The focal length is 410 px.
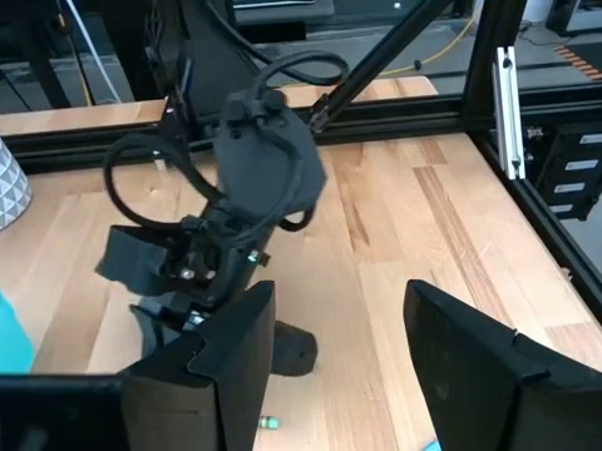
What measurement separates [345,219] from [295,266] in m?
0.08

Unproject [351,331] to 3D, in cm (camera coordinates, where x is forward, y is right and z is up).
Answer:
(34.0, 4.3, -8.9)

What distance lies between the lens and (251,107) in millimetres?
234

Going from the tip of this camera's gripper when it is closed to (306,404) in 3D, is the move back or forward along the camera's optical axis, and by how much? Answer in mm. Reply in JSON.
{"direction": "forward", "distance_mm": 190}

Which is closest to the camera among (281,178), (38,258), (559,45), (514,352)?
(514,352)

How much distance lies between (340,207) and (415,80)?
1.111ft

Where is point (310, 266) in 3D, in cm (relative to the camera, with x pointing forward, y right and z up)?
(39.5, 0.9, -4.0)

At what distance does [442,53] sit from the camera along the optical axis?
2850 millimetres

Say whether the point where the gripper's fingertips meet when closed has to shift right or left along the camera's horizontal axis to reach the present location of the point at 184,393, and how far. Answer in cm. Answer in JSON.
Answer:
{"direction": "left", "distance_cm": 2.4}

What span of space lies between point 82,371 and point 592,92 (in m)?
0.70

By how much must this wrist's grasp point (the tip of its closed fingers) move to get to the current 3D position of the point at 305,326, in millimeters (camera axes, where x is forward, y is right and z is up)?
(237, -8, -66)

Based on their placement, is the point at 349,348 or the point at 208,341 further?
the point at 349,348

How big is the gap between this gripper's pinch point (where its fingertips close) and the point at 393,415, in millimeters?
221

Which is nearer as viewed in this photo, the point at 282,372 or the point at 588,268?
the point at 282,372

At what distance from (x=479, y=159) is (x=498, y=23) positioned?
0.506 ft

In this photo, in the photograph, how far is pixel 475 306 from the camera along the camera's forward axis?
34.9cm

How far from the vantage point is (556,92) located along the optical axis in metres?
0.55

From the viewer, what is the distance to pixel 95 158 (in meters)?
0.54

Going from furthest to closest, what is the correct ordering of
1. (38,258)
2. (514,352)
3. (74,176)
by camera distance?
(74,176) > (38,258) > (514,352)

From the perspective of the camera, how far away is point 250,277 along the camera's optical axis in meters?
0.29

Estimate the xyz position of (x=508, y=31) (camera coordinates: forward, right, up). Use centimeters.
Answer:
(45.5, 23.5, 21.9)

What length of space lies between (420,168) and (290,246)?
0.20 m

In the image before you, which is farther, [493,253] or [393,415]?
[493,253]

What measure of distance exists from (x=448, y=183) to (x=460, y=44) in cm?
297.5

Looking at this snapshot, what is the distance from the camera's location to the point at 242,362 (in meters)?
0.07

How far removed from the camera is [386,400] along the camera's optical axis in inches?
11.66

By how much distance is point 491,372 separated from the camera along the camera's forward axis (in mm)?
66
